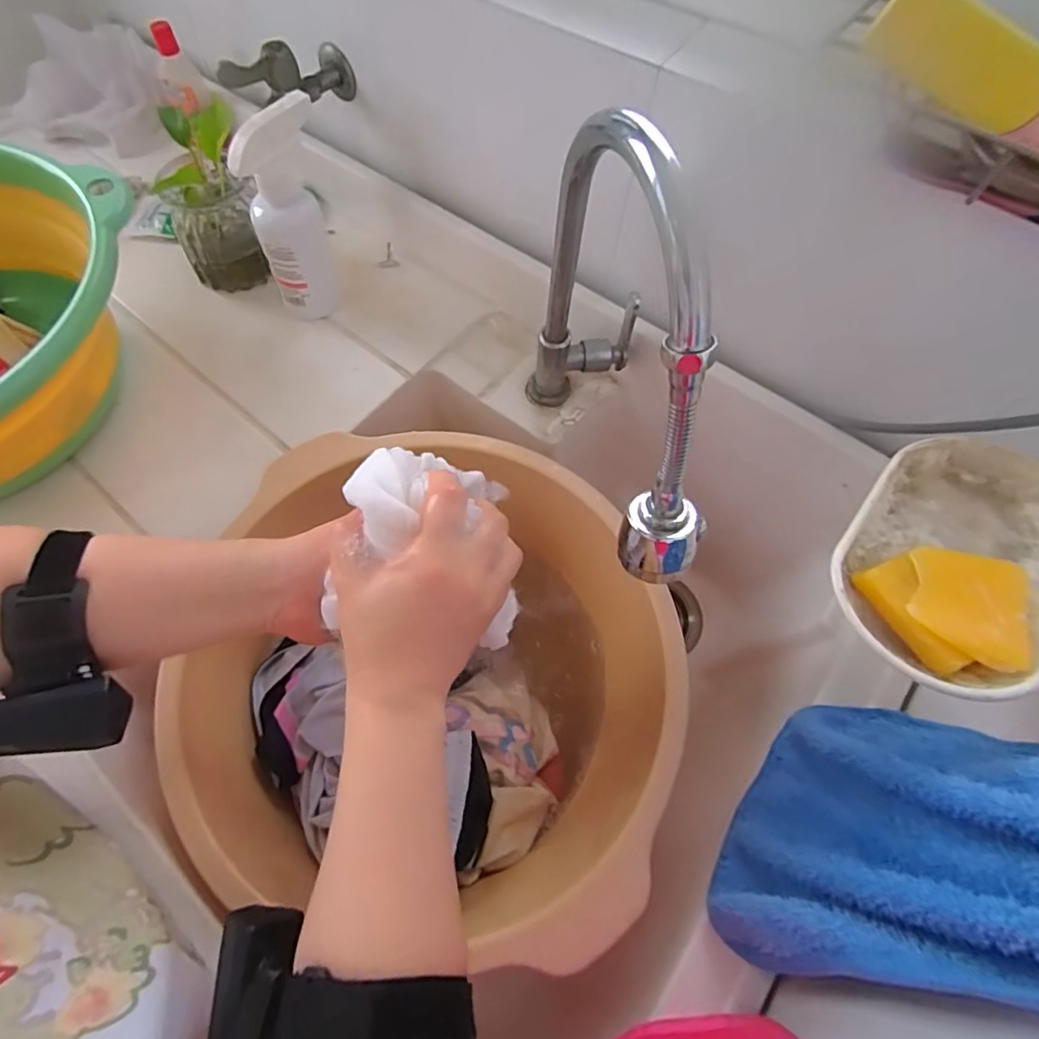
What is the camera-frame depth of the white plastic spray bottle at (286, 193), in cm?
51.9
